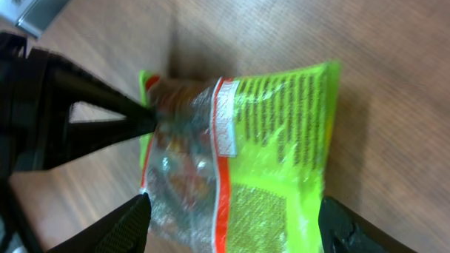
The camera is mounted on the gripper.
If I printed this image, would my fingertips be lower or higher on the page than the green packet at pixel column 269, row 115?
lower
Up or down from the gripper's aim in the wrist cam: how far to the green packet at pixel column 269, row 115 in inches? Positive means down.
-0.6
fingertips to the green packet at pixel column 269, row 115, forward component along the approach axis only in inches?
2.1
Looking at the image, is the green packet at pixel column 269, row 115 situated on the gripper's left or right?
right
